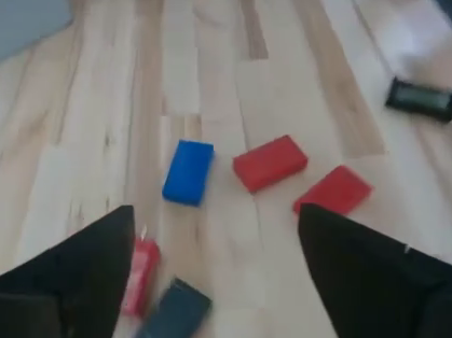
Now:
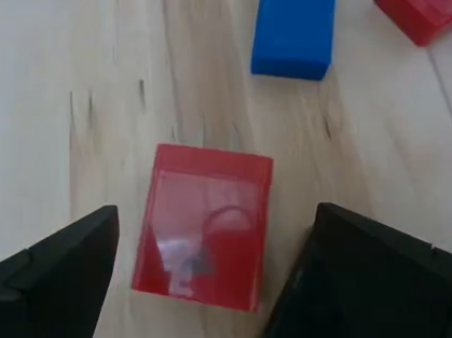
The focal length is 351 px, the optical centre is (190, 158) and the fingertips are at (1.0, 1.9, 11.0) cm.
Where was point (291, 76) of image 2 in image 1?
[185, 204]
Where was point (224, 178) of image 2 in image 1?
[140, 251]
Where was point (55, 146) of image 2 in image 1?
[58, 228]
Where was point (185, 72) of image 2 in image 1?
[131, 196]
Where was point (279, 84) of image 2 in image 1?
[178, 208]
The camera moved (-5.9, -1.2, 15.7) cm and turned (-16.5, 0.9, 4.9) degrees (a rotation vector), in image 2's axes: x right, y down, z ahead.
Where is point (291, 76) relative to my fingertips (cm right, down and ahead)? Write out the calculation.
Match in image 1: (185, 204)
Lens distortion: small
With the camera's turn undone = (185, 204) rotated by (16.5, -0.9, -4.9) degrees = (179, 103)
Disparity in x = 179 - 291 = -112 px
Pixels from centre = 179 - 190 = -11 px
Depth = (focal length · move right - pixels from centre · move ahead) / disparity = (351 · (-5.9) - (-11) · 15.7) / (-112) = (-2070.9 - (-172.7)) / (-112) = -1898.2 / (-112) = 16.9 cm
Right of the camera = (x - centre x) · depth / focal length = (291 - 190) · 16.9 / 351 = 4.9 cm
Down from the camera = (y - centre y) · depth / focal length = (76 - 158) · 16.9 / 351 = -3.9 cm
From the fingertips = (right, down, depth) - fingertips = (4.9, -3.9, 16.9) - (1.0, 1.9, 11.0) = (3.9, -5.8, 5.9) cm
Between the fingers? no
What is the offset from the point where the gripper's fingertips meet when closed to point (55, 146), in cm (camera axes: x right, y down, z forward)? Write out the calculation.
Match in image 1: (58, 228)
Lens distortion: small
With the camera's turn undone = (58, 228) rotated by (16.5, -0.9, -4.9) degrees = (56, 137)
Disparity in y = 137 - 146 = -9 px, too small to triangulate
Estimated depth ≈ 16.9 cm
Right of the camera = (x - centre x) · depth / focal length = (55 - 190) · 16.9 / 351 = -6.5 cm
Down from the camera = (y - centre y) · depth / focal length = (146 - 158) · 16.9 / 351 = -0.6 cm
From the fingertips = (right, down, depth) - fingertips = (-6.5, -0.6, 16.9) - (1.0, 1.9, 11.0) = (-7.5, -2.5, 5.9) cm
Between the fingers? no
